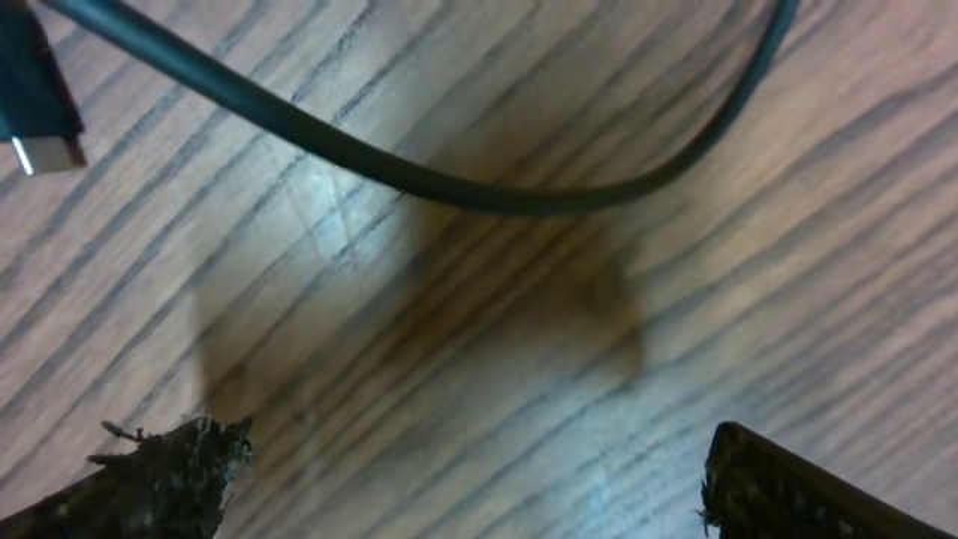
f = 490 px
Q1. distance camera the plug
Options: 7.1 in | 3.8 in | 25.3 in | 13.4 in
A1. 3.8 in

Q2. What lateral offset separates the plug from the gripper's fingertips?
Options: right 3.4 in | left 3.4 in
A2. left 3.4 in

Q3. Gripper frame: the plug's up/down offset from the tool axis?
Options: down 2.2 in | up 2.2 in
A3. up 2.2 in

